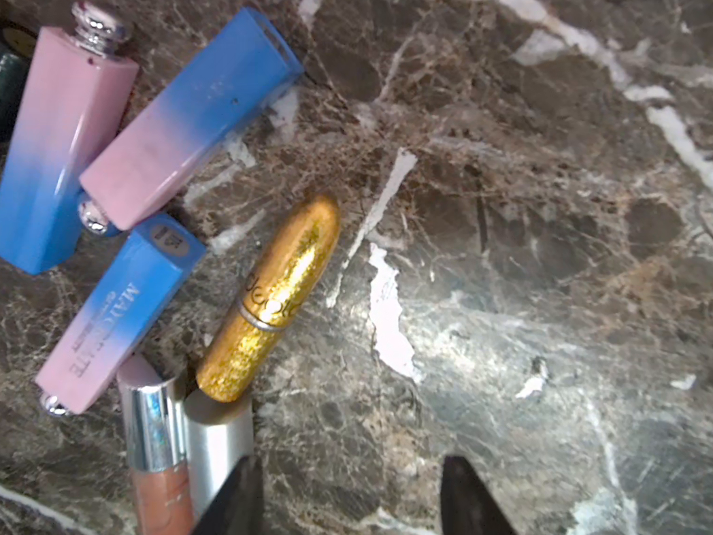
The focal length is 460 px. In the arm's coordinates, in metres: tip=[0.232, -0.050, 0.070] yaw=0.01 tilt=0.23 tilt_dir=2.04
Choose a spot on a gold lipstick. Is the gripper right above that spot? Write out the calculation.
Gold lipstick: pixel (275, 301)
Spot straight below the gripper: (372, 328)
Error right in the image ≈ -0.028 m
Error up in the image ≈ 0.016 m
Image right, in the arm's axes = (cos(yaw), sin(yaw)) = (cos(0.01), sin(0.01)) = (1.000, 0.010)
Image up, in the arm's axes = (-sin(yaw), cos(yaw)) = (-0.010, 1.000)
Move = error right · image right + error up · image up = -0.028 · (1.000, 0.010) + 0.016 · (-0.010, 1.000) = (-0.028, 0.016) m
Target = tip + move = (0.232, -0.050) + (-0.028, 0.016) = (0.204, -0.034) m
Length of the move = √((-0.028)² + 0.016²) = 0.032 m
Lined up (within 0.02 m)? 0.032 ≥ 0.02, so no
